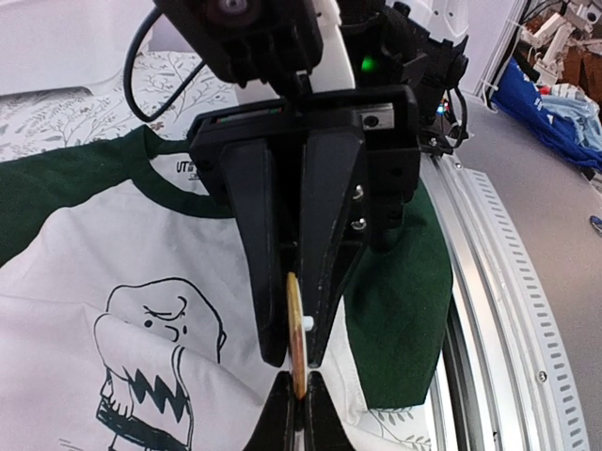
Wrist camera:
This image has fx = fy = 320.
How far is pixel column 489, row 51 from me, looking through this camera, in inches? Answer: 22 in.
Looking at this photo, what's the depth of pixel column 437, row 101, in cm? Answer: 41 cm.
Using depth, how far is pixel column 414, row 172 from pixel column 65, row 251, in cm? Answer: 25 cm.
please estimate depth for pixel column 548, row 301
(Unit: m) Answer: 0.26 m.
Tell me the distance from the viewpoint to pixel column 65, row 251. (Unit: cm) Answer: 21 cm.
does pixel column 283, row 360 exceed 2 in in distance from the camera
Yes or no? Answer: Yes.
